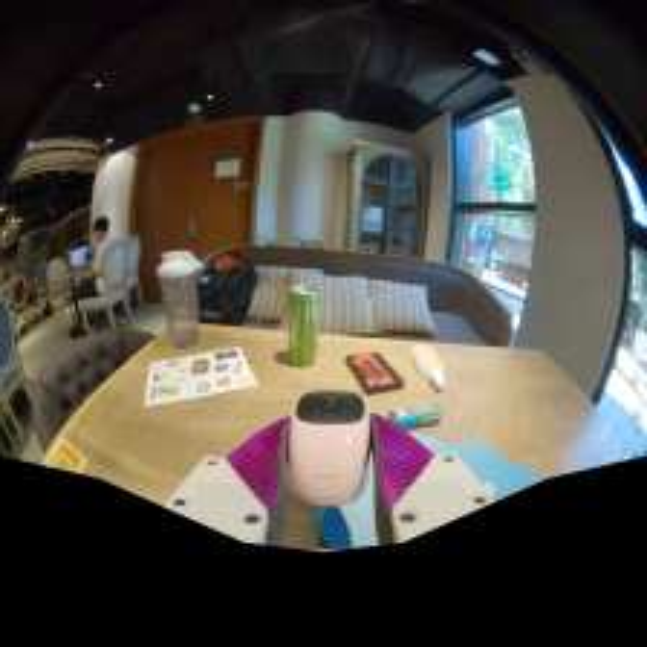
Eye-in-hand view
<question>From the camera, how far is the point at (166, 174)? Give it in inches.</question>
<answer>95.4 inches.</answer>
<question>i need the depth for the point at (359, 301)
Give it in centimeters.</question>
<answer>129.3 centimeters.</answer>
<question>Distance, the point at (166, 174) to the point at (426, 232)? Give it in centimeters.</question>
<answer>339.3 centimeters.</answer>
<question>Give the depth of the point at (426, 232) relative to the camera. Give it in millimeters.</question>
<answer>2517 millimeters.</answer>
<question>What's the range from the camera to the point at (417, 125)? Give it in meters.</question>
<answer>2.224 meters.</answer>
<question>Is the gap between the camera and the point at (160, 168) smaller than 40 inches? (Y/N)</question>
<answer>N.</answer>
